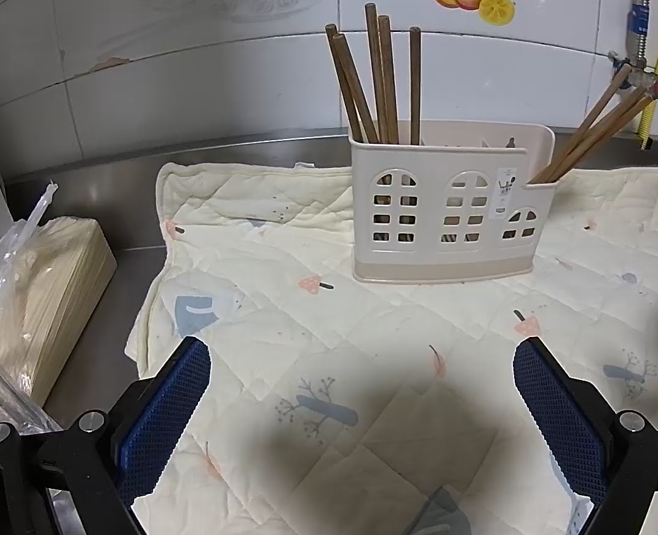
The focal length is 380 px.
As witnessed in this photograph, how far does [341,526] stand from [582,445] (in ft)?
0.61

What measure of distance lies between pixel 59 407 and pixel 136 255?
0.22m

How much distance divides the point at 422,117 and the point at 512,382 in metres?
0.30

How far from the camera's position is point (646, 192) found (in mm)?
413

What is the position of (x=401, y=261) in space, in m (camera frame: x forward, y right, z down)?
(0.350, 0.068, -0.005)

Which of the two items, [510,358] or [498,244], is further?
[498,244]

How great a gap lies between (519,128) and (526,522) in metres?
0.34

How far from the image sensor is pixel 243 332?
0.32 meters

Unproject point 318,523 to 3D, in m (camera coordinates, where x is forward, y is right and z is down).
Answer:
(0.197, -0.010, 0.160)

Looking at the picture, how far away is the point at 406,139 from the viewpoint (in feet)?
1.08

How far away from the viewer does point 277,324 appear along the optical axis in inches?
12.94

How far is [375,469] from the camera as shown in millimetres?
225

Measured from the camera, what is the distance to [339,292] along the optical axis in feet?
1.17

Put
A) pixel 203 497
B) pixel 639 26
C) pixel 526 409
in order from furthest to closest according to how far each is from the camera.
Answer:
pixel 639 26
pixel 526 409
pixel 203 497

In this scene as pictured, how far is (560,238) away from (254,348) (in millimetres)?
369

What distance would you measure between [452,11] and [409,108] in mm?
123

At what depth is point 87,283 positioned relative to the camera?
35.2 cm

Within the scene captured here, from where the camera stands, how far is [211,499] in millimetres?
207

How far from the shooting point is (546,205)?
0.31 m

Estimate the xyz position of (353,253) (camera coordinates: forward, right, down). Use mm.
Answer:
(361, 24, -13)

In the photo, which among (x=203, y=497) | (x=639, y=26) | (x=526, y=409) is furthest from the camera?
(x=639, y=26)

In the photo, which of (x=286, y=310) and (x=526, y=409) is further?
(x=286, y=310)

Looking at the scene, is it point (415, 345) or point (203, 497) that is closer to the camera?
point (203, 497)
